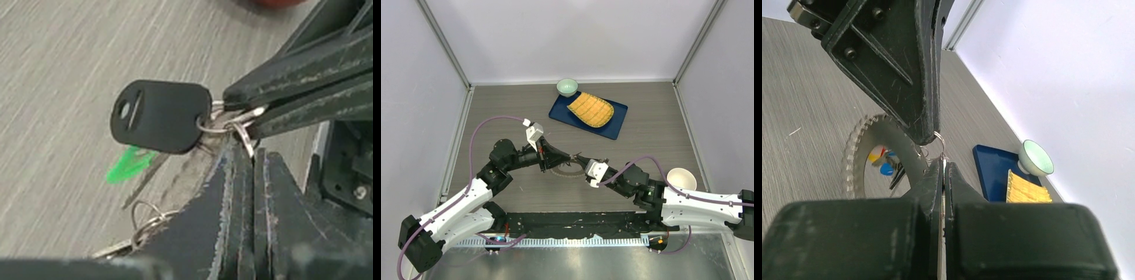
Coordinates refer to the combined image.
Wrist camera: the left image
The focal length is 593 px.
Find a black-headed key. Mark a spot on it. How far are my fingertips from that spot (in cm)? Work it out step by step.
Where the fingertips would meet: at (251, 159), depth ≈ 14.9 cm
Black-headed key: at (158, 116), depth ≈ 18.0 cm
Ahead = object depth - fingertip depth = 18.0 - 14.9 = 3.1 cm
Right of the fingertips ≈ -2.9 cm
Down from the fingertips ≈ -0.9 cm
Straight-line distance = sqrt(ahead^2 + right^2 + down^2) = sqrt(3.1^2 + (-2.9)^2 + (-0.9)^2) = 4.3 cm
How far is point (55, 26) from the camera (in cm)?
49.3
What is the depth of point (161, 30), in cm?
54.5
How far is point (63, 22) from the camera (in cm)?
50.0
